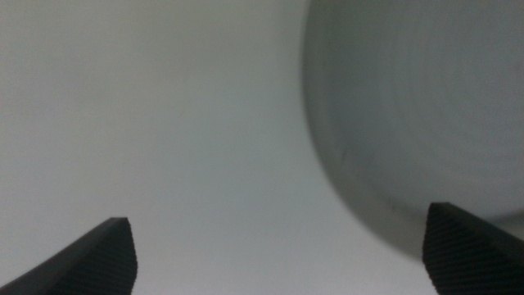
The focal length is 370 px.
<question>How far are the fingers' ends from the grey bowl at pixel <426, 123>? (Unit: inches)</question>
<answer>3.6 in</answer>
